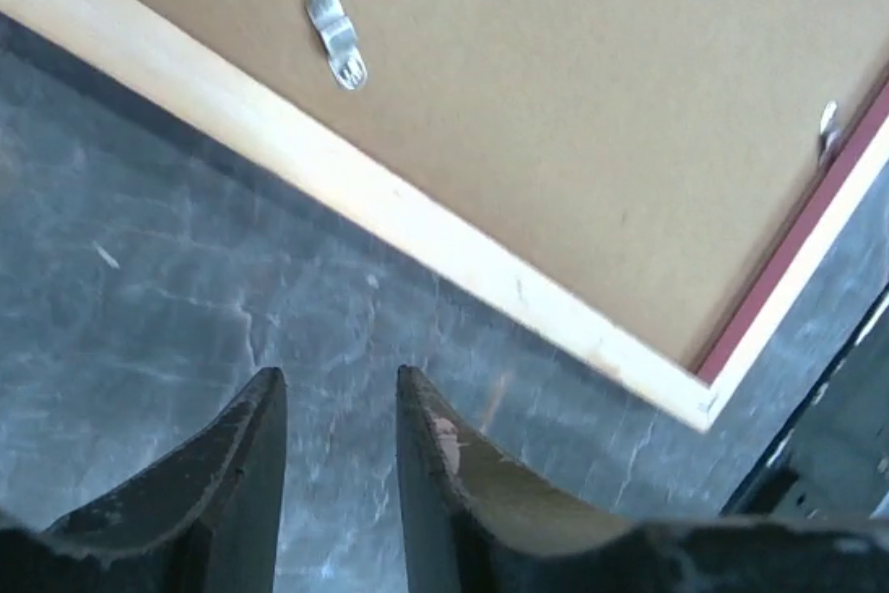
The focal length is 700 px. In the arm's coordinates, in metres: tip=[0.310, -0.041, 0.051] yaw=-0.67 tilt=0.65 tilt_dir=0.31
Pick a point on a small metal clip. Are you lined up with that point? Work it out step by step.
Small metal clip: pixel (333, 25)
Spot straight below the gripper: (272, 311)
Offset right in the picture ≈ 0.013 m
Offset up in the picture ≈ 0.072 m
Picture right, in the arm's axes = (cos(yaw), sin(yaw)) = (cos(-0.67), sin(-0.67)) = (0.784, -0.621)
Picture up, in the arm's axes = (-sin(yaw), cos(yaw)) = (0.621, 0.784)
Move = offset right × picture right + offset up × picture up = 0.013 × (0.784, -0.621) + 0.072 × (0.621, 0.784) = (0.055, 0.048) m
Goal = tip + move = (0.310, -0.041) + (0.055, 0.048) = (0.365, 0.007) m
Distance to move = √(0.055² + 0.048²) = 0.073 m
Lined up (within 0.02 m)? 0.073 ≥ 0.02, so no
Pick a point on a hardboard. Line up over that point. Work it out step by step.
Hardboard: pixel (611, 47)
Spot straight below the gripper: (272, 311)
Offset right in the picture ≈ 0.098 m
Offset up in the picture ≈ 0.066 m
Picture right, in the arm's axes = (cos(yaw), sin(yaw)) = (cos(-0.67), sin(-0.67)) = (0.784, -0.621)
Picture up, in the arm's axes = (-sin(yaw), cos(yaw)) = (0.621, 0.784)
Move = offset right × picture right + offset up × picture up = 0.098 × (0.784, -0.621) + 0.066 × (0.621, 0.784) = (0.118, -0.009) m
Goal = tip + move = (0.310, -0.041) + (0.118, -0.009) = (0.428, -0.050) m
Distance to move = √(0.118² + (-0.009)²) = 0.118 m
Already lined up (within 0.02 m)? 0.118 ≥ 0.02, so no
